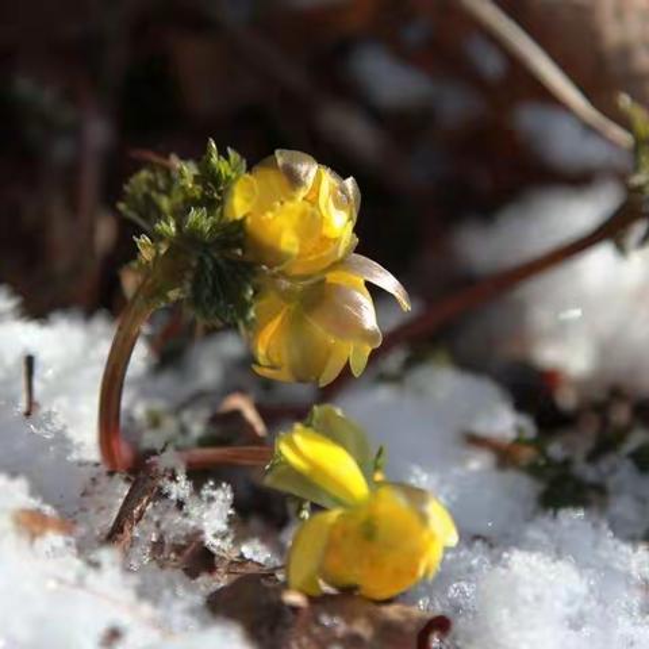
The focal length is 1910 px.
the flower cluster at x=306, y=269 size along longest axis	0.039 m.
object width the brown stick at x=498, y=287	0.004 m.
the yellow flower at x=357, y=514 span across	0.031 m.
